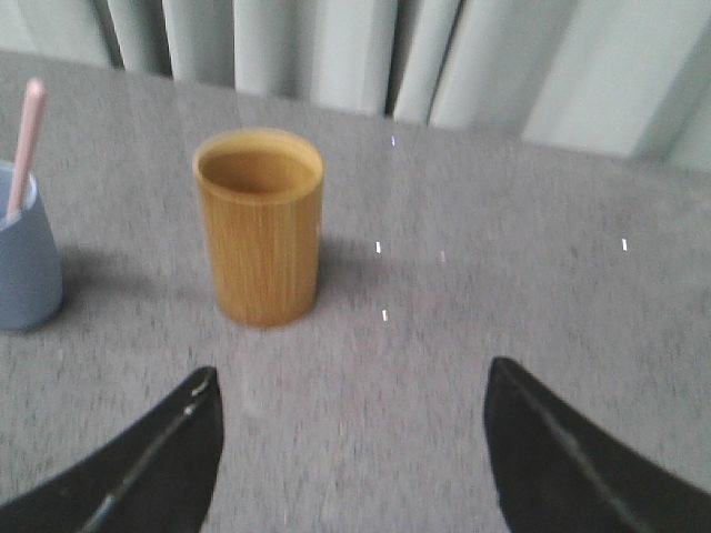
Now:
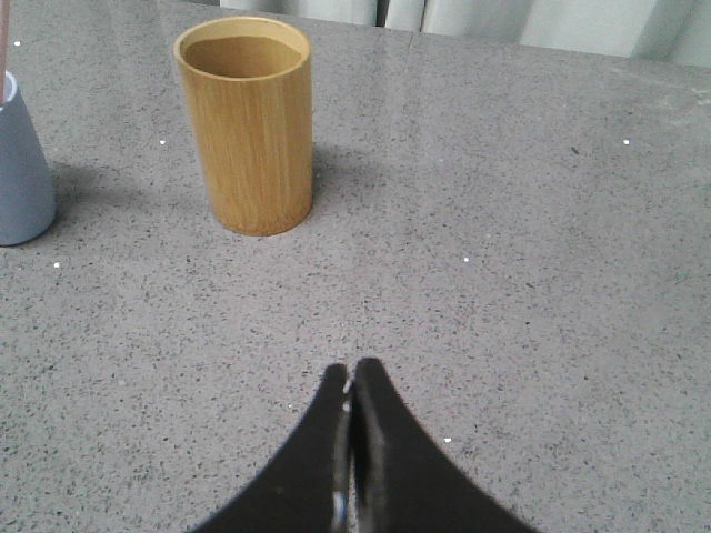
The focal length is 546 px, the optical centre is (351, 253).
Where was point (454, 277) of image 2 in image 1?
[454, 379]
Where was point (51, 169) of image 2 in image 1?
[61, 253]
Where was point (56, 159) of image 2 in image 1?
[65, 241]
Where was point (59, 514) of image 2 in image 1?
out of view
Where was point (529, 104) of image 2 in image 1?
[529, 202]
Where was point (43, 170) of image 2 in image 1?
[53, 259]
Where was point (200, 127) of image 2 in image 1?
[212, 229]
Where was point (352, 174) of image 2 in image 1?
[356, 267]
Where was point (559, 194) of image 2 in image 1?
[558, 297]
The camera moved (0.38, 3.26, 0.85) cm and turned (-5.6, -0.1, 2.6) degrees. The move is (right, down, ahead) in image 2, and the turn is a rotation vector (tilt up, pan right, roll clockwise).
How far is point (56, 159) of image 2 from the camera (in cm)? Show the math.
In image 1: (65, 241)
Lens distortion: small
Corrected for the turn = (65, 241) rotated by (5.6, 0.1, -2.6) degrees = (63, 200)
Disparity in y = 200 − 159 = 41 px
Pixels from centre = 200 − 253 = -53 px
Depth = (focal length × move down − pixels from centre × move ahead) / disparity = (546 × 3.26 − (-53) × 0.85) / 41 = (1779.96 − (-45.05)) / 41 = 1825.01 / 41 = 44.5 cm
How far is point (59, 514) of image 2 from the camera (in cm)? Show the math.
In image 1: out of view, so can't triangulate
Depth ≈ 27.4 cm
